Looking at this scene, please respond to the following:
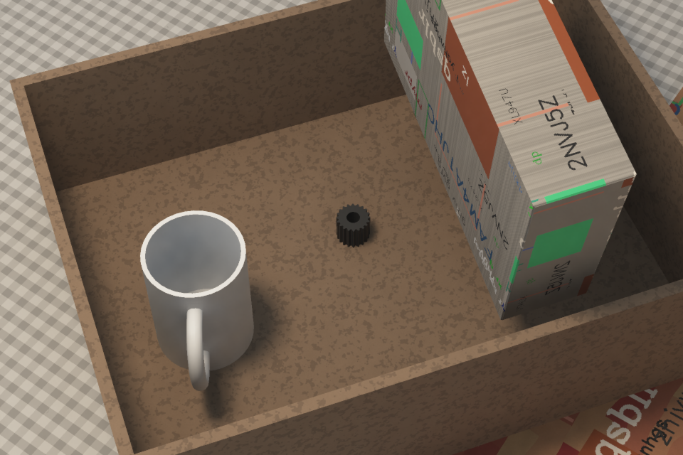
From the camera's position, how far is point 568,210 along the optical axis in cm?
72.8

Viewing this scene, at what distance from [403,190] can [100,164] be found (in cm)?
22.1

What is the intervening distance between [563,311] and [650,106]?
0.496ft

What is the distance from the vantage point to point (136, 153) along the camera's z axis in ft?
3.271

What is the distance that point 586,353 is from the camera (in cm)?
83.0

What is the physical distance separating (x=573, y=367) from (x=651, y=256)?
0.161 metres

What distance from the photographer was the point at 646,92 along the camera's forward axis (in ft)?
2.955

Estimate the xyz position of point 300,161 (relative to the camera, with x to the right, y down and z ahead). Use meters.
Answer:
(-0.030, -0.049, 1.015)

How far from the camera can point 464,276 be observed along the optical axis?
955 millimetres

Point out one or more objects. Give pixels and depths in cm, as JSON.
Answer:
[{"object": "mug", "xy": [198, 267], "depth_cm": 92.3}]

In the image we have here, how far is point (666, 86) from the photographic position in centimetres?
106.1

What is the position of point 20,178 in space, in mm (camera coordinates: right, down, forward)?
(-237, -37, 1011)

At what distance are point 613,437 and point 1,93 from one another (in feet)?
1.736

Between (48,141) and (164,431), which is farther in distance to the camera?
(48,141)

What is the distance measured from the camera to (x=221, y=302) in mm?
852

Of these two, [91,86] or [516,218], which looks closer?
[516,218]

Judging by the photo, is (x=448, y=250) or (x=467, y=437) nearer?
(x=467, y=437)

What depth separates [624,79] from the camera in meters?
0.928
